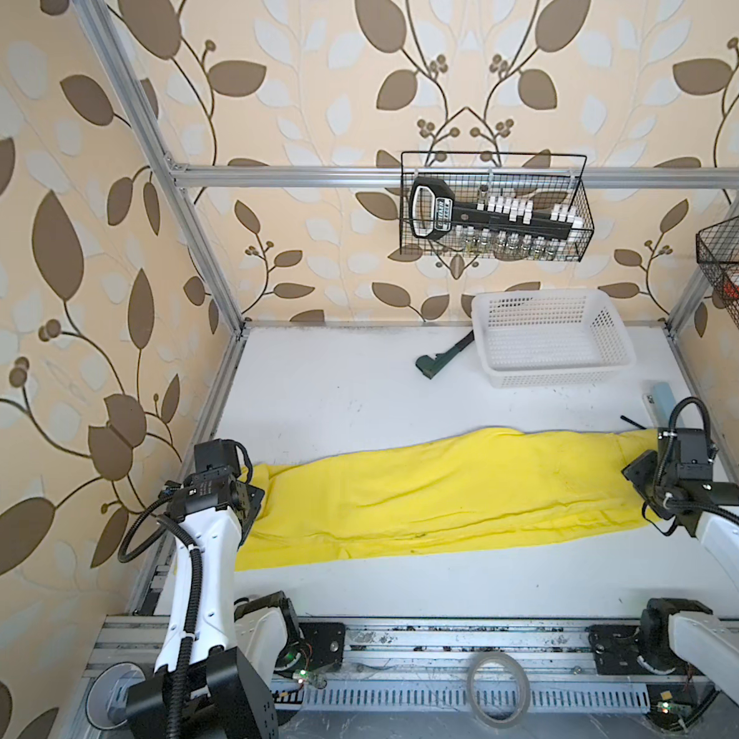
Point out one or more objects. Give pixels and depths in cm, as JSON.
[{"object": "white plastic laundry basket", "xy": [548, 337], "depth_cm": 120.7}, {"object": "clear tape roll", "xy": [524, 687], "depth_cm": 68.6}, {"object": "red item in basket", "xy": [729, 289], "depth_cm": 83.6}, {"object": "dark green pipe wrench", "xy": [429, 366], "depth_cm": 112.8}, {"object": "black tool in basket", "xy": [435, 212], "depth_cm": 86.6}]
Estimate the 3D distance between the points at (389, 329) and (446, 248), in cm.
26.2
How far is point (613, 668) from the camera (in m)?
0.73
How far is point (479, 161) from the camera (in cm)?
92.6
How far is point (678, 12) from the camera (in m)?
0.74
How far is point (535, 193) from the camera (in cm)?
96.2
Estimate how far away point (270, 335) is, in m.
1.23
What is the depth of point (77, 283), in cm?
71.8
